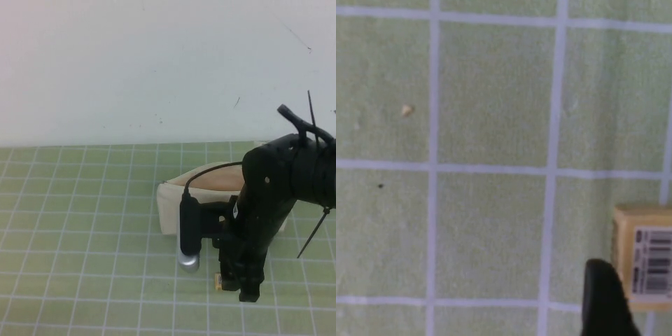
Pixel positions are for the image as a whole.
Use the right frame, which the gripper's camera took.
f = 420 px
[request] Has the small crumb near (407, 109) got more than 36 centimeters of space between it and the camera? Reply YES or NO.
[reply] NO
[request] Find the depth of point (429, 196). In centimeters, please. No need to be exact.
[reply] approximately 16 centimeters
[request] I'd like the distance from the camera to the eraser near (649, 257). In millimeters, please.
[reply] approximately 159 millimeters
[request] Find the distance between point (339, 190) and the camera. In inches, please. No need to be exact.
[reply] approximately 6 inches
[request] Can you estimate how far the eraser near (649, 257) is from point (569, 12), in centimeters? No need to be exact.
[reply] approximately 9 centimeters
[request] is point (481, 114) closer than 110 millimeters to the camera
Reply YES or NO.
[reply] NO
